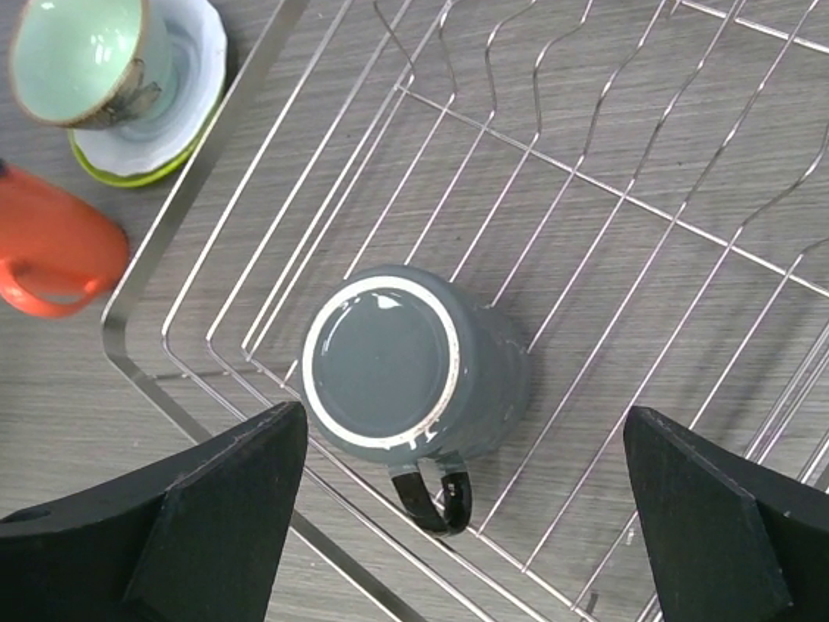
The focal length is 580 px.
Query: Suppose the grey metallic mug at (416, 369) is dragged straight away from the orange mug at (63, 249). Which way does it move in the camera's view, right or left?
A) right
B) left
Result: A
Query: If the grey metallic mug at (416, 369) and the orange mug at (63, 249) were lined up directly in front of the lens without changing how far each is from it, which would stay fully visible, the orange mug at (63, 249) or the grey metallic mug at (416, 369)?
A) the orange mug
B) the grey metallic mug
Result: B
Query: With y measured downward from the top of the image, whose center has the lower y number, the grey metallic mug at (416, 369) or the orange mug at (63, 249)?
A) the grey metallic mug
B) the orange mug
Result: B
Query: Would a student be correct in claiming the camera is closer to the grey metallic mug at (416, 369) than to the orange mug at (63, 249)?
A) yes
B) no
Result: A
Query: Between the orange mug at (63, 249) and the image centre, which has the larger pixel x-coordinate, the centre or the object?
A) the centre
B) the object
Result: A
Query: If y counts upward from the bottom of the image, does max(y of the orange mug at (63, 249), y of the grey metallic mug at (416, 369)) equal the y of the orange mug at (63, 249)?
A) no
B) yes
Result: B
